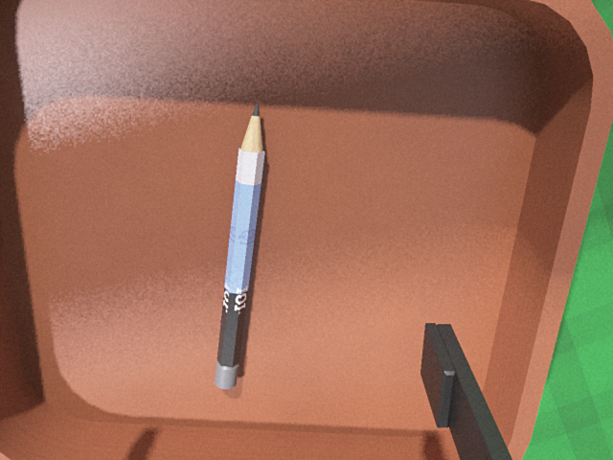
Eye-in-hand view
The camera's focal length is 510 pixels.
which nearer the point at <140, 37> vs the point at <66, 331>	The point at <140, 37>.
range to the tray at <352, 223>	17 cm.
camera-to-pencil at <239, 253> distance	17 cm.
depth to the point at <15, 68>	15 cm.
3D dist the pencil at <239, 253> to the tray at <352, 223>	4 cm.
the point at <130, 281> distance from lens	18 cm.
